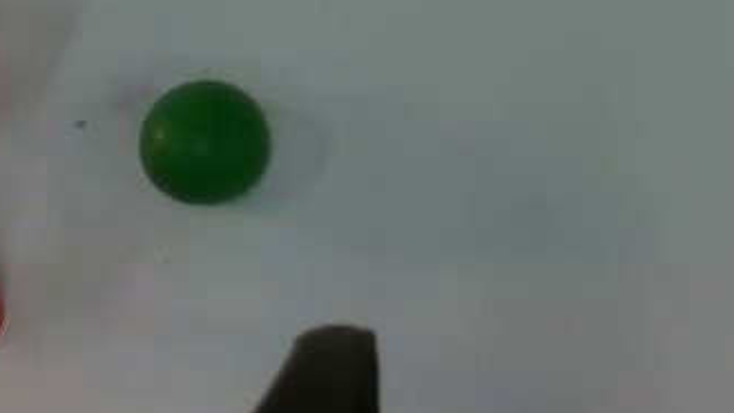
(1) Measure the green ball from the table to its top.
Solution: 38 millimetres.
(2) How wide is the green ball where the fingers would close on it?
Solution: 43 millimetres.
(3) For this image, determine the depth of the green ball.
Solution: 455 millimetres.
